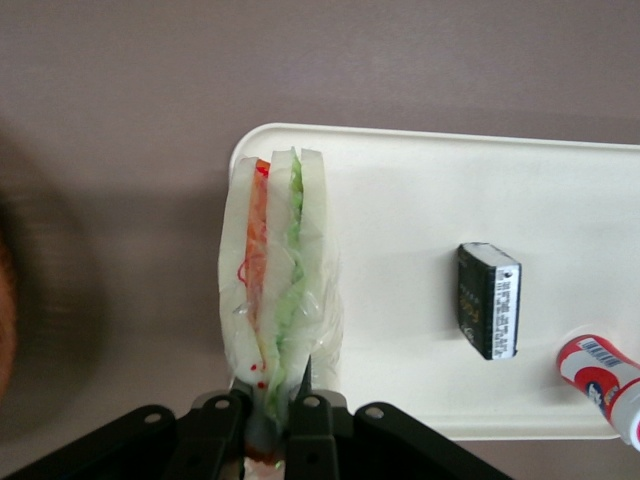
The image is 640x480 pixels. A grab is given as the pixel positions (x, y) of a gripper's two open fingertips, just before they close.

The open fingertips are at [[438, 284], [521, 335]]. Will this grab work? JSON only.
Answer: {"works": true}

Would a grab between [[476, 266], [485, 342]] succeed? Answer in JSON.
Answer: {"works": false, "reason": "finger_hits_object"}

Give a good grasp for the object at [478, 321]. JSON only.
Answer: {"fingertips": [[440, 303], [525, 289]]}

